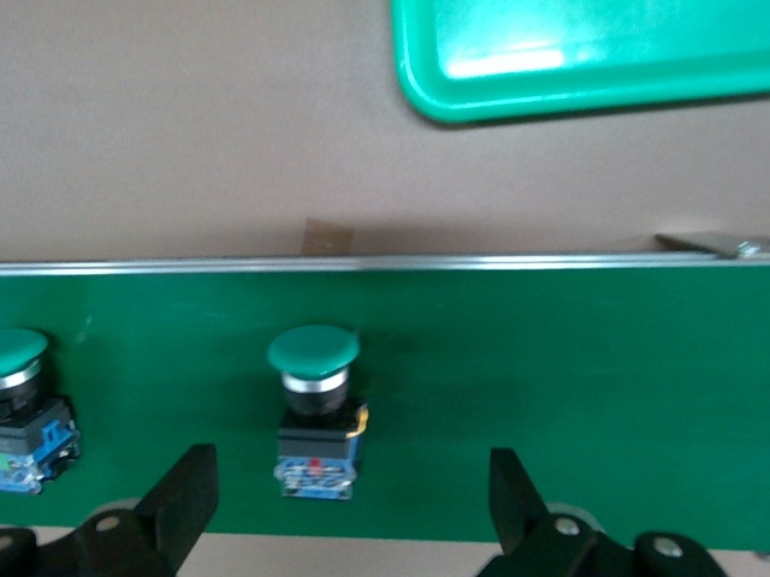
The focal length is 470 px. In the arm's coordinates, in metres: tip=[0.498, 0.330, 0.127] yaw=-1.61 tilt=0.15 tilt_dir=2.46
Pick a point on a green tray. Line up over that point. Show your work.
Green tray: pixel (483, 59)
Spot straight below the gripper: (375, 385)
Gap right in the image ≈ 0.053 m
Gap up in the image ≈ 0.157 m
Image right, in the arm's axes = (cos(yaw), sin(yaw)) = (cos(-1.61), sin(-1.61)) = (-0.039, -0.999)
Image up, in the arm's axes = (-sin(yaw), cos(yaw)) = (0.999, -0.039)
Move = gap right × image right + gap up × image up = 0.053 × (-0.039, -0.999) + 0.157 × (0.999, -0.039) = (0.155, -0.059) m
Target = tip + move = (0.498, 0.330) + (0.155, -0.059) = (0.653, 0.271) m
Length of the move = √(0.155² + (-0.059)²) = 0.166 m
Lined up before the move (within 0.02 m)? 0.166 ≥ 0.02, so no
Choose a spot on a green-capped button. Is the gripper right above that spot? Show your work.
Green-capped button: pixel (311, 351)
Spot straight below the gripper: (375, 385)
Gap right in the image ≈ -0.026 m
Gap up in the image ≈ 0.024 m
Image right, in the arm's axes = (cos(yaw), sin(yaw)) = (cos(-1.61), sin(-1.61)) = (-0.039, -0.999)
Image up, in the arm's axes = (-sin(yaw), cos(yaw)) = (0.999, -0.039)
Move = gap right × image right + gap up × image up = -0.026 × (-0.039, -0.999) + 0.024 × (0.999, -0.039) = (0.025, 0.025) m
Target = tip + move = (0.498, 0.330) + (0.025, 0.025) = (0.523, 0.355) m
Length of the move = √(0.025² + 0.025²) = 0.035 m
Lined up (within 0.02 m)? 0.035 ≥ 0.02, so no
